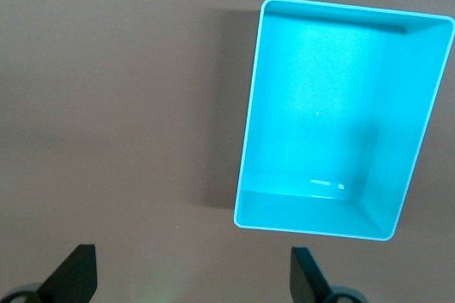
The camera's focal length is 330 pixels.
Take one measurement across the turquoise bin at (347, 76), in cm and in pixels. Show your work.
Physical span ≈ 24.9 cm
Edges: (248, 109), (424, 132)
Apparent span = √((424 − 248)² + (132 − 109)²) = 177 px
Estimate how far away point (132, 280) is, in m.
0.649
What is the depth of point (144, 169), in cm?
57.8
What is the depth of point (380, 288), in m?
0.644
